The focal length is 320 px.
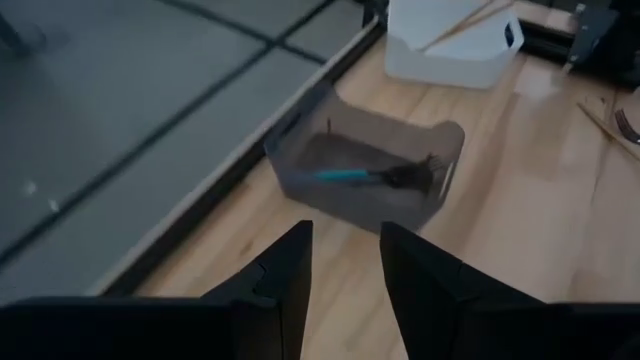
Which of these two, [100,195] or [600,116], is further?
[100,195]

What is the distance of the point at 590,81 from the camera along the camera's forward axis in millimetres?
531

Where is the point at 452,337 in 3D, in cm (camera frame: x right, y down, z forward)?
(2.5, 3.0, 6.2)

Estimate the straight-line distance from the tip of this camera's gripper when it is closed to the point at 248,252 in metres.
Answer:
0.28

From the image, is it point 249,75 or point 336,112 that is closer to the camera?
point 336,112

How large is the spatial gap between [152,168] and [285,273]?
5.245 ft

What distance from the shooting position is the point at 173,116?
1655 mm

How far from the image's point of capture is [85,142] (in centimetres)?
155.7

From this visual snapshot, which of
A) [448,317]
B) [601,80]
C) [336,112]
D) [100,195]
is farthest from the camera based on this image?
[100,195]

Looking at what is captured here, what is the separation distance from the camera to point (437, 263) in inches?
2.92

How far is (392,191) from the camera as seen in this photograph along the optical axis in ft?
1.33

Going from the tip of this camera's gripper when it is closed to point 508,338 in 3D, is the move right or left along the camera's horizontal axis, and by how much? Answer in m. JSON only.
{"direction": "right", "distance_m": 0.017}

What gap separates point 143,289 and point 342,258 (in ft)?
0.70

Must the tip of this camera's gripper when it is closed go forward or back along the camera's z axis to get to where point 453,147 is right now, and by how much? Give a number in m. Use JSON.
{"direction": "forward", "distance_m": 0.240}

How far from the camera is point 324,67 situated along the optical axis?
0.53 meters

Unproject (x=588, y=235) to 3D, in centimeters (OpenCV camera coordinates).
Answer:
(31.3, 6.2, 37.5)

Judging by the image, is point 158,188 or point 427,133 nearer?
point 427,133

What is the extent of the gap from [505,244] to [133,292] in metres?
0.41

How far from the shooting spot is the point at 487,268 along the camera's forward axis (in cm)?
35.3

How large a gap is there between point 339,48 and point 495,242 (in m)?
1.85

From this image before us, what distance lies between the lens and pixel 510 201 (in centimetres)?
40.1

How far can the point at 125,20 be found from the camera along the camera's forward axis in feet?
7.08

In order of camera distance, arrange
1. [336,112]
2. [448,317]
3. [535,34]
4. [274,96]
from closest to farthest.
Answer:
[448,317], [336,112], [535,34], [274,96]

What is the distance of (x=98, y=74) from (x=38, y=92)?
1.011 feet

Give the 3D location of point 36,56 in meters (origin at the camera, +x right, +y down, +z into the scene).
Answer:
(-1.716, -0.761, 1.927)

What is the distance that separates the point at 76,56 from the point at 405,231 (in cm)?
250.4

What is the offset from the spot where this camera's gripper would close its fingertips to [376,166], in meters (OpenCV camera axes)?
(0.062, -0.041, 0.319)
